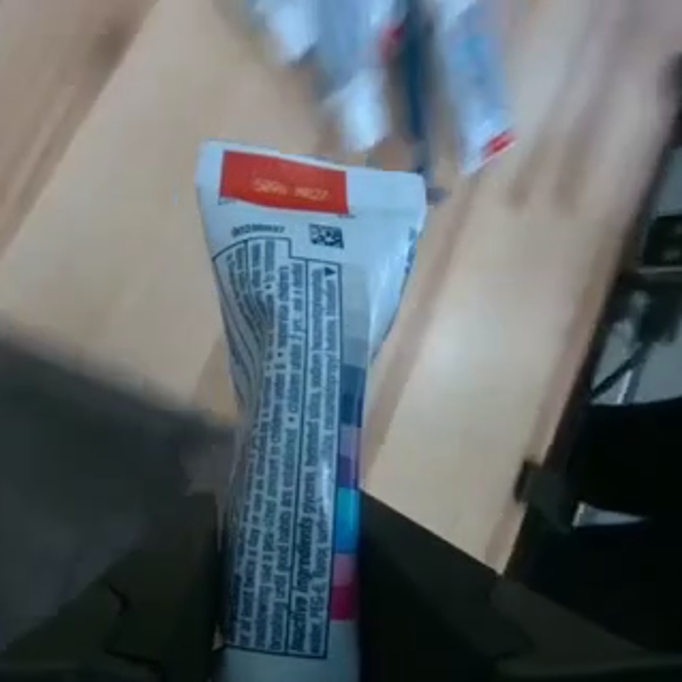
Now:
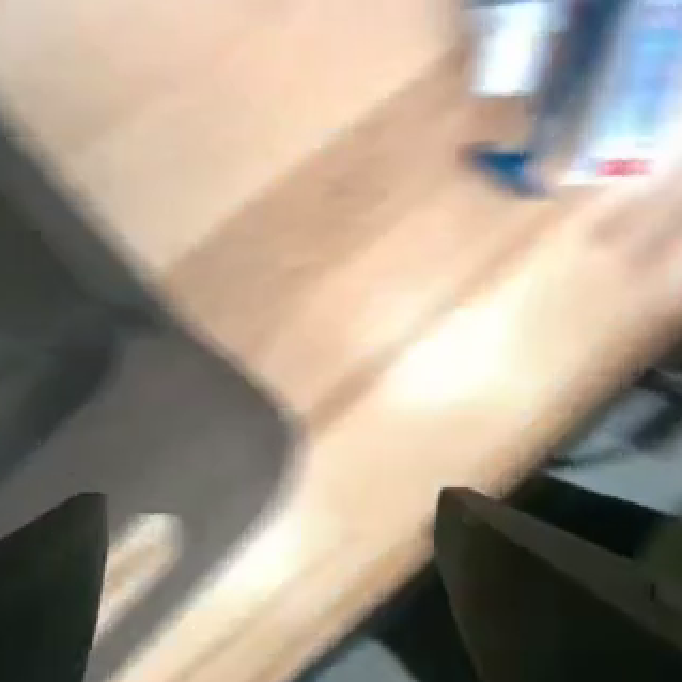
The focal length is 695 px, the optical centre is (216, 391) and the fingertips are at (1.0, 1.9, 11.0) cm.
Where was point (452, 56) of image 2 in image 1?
[322, 140]
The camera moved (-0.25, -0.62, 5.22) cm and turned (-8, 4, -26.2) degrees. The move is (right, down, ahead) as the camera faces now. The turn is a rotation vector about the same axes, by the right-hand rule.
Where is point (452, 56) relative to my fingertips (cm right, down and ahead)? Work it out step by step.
In image 1: (322, 140)
Lens distortion: small
Without the rotation = (322, 140) rotated by (8, -4, 26.2) degrees = (405, 98)
Parallax in x = 405 - 452 = -47 px
Pixels from centre = 405 - 216 = 189 px
Depth = (focal length * move right - pixels from centre * move ahead) / parallax = (695 * (-0.25) - 189 * 5.22) / (-47) = (-173.75 - 986.58) / (-47) = -1160.33 / (-47) = 24.7 cm
Right of the camera = (x - centre x) * depth / focal length = (452 - 216) * 24.7 / 695 = 8.4 cm
Down from the camera = (y - centre y) * depth / focal length = (56 - 391) * 24.7 / 695 = -11.9 cm
Offset = (right, down, depth) - fingertips = (8.4, -11.9, 24.7) - (1.0, 1.9, 11.0) = (7.4, -13.8, 13.7) cm
Would the fingertips close on that exact spot? no
